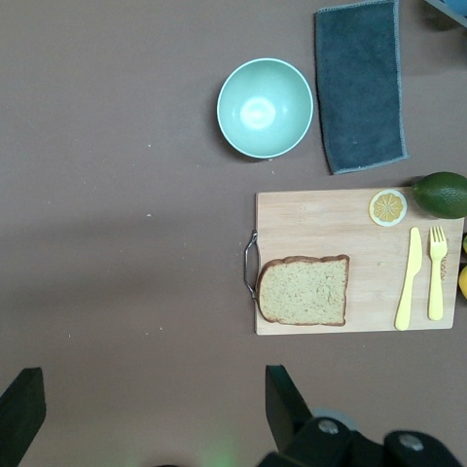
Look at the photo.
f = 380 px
If this image were mirrored top-to-bottom, would the lemon slice @ (x=388, y=204) then be to the left or right of the metal handle @ (x=254, y=233)?
1: left 2: right
=> 2
Sweeping the lemon slice @ (x=388, y=204) away from the metal handle @ (x=254, y=233) means moving it which way in the image, right or left?
1: right 2: left
=> 1
